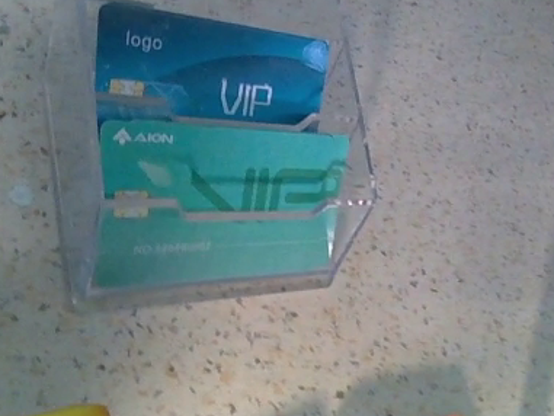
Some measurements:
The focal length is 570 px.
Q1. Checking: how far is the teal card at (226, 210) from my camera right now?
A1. 8 in or so.

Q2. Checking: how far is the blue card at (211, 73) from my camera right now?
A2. 8 in or so.

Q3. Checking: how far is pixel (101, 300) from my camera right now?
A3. 8 in or so.

